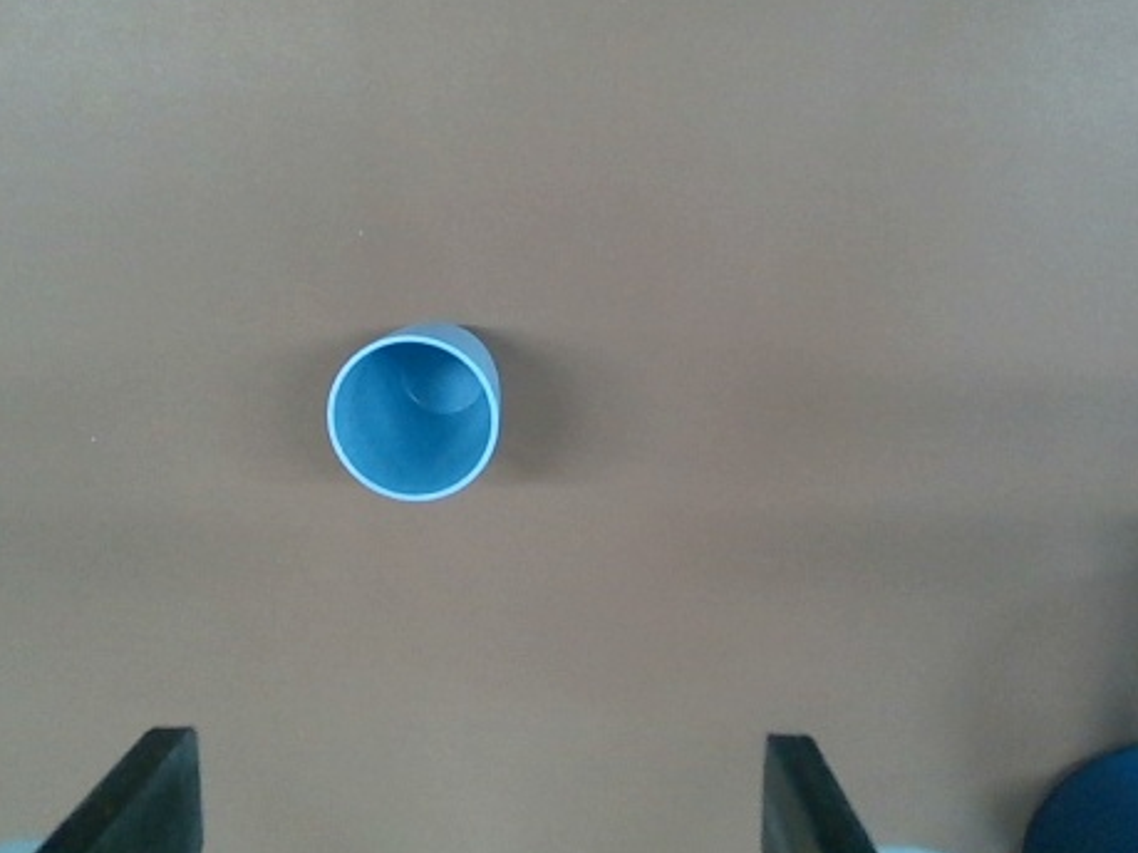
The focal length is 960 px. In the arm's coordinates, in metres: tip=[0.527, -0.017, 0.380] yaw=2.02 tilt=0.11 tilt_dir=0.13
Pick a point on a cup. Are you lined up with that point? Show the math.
Cup: pixel (412, 402)
Spot straight below the gripper: (552, 364)
Error right in the image ~ -0.077 m
Error up in the image ~ -0.019 m
Image right, in the arm's axes = (cos(yaw), sin(yaw)) = (cos(2.02), sin(2.02)) = (-0.434, 0.901)
Image up, in the arm's axes = (-sin(yaw), cos(yaw)) = (-0.901, -0.434)
Move = error right * image right + error up * image up = -0.077 * (-0.434, 0.901) + (-0.019) * (-0.901, -0.434) = (0.051, -0.061) m
Goal = tip + move = (0.527, -0.017) + (0.051, -0.061) = (0.578, -0.078) m
Distance to move = sqrt(0.051**2 + (-0.061)**2) = 0.080 m
Lined up (within 0.02 m)? 0.080 >= 0.02, so no
